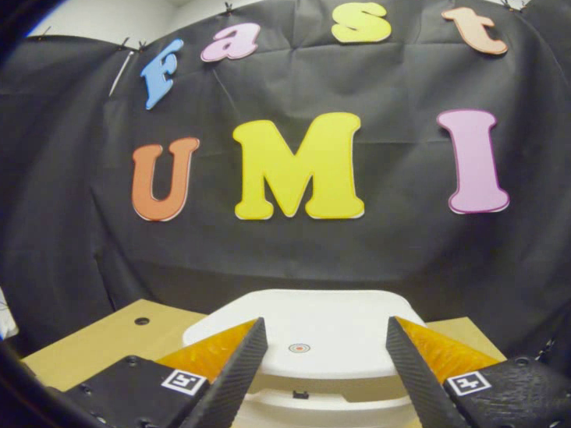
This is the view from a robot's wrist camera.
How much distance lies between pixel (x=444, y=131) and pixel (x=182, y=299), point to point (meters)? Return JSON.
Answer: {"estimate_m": 0.987}
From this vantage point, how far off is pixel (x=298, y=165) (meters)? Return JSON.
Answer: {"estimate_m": 0.636}
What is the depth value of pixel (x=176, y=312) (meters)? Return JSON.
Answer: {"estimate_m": 0.749}
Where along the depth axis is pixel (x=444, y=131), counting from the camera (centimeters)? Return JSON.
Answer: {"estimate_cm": 49.9}
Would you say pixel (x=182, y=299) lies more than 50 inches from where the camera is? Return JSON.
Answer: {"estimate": false}
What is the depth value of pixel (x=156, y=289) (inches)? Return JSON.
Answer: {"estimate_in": 31.6}
